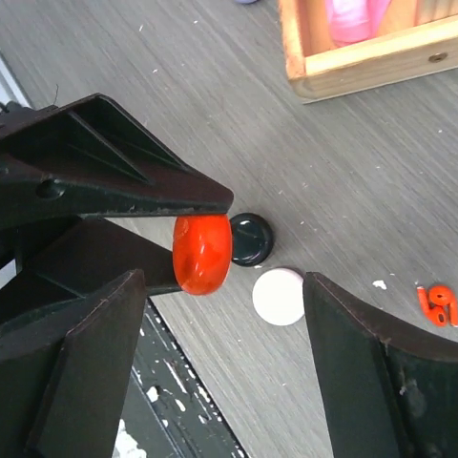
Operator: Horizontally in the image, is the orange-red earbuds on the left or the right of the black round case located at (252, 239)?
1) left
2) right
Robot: 2
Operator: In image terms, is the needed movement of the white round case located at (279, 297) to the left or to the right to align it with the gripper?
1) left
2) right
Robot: 1
